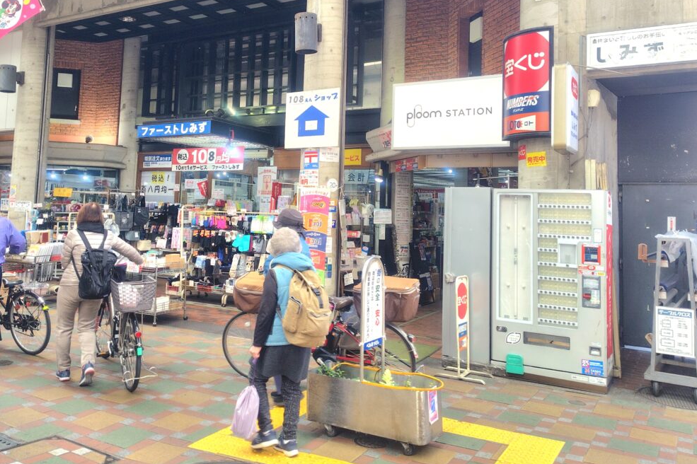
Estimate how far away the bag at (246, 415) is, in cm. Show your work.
Edge pixels: (252, 385), (242, 438)
Real size ≈ 35.5 cm
Size in pixels = √((252 − 242)² + (438 − 385)²) = 54 px
Focal length ≈ 600 px
Depth = focal length × real size / size in pixels = 600 × 35.5 / 54 = 394.4 cm
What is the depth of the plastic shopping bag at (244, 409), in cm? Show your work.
Edge pixels: (251, 385), (242, 439)
Real size ≈ 35.6 cm
Size in pixels = √((251 − 242)² + (439 − 385)²) = 55 px
Depth = focal length × real size / size in pixels = 600 × 35.6 / 55 = 388.4 cm
